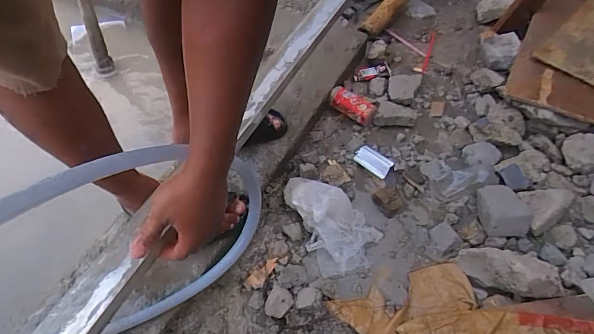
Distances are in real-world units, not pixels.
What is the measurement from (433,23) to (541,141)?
2.081ft

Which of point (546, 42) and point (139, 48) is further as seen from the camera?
point (139, 48)

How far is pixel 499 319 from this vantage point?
65.2 centimetres

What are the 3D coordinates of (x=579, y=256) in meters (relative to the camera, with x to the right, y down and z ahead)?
(0.587, 0.187, 0.780)

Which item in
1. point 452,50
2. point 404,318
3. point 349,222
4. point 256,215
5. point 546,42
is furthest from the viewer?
point 452,50

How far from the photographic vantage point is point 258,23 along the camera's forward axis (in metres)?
0.369

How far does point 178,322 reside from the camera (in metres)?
0.648

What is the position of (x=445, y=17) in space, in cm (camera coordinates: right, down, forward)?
(54.5, -54.8, 138.1)

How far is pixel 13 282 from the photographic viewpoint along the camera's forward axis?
78.4cm

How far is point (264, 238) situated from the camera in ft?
2.522

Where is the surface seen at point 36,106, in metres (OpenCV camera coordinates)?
(-0.315, -0.074, 0.465)

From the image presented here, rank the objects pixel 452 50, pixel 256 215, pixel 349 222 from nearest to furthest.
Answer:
1. pixel 256 215
2. pixel 349 222
3. pixel 452 50

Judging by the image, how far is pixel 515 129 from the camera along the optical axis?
97.0 centimetres

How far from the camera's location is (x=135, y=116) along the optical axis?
1136mm

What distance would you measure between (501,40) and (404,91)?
0.382 meters

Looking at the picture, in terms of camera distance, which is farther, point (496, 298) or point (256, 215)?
point (496, 298)

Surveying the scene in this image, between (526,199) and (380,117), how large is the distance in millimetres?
385

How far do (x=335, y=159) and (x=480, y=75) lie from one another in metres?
0.546

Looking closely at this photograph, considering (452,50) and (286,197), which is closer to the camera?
(286,197)

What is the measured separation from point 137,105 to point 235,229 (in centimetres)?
64.1

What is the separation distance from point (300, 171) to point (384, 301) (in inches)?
13.02

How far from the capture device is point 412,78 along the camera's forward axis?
108.8 centimetres

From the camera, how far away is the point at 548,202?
2.705ft
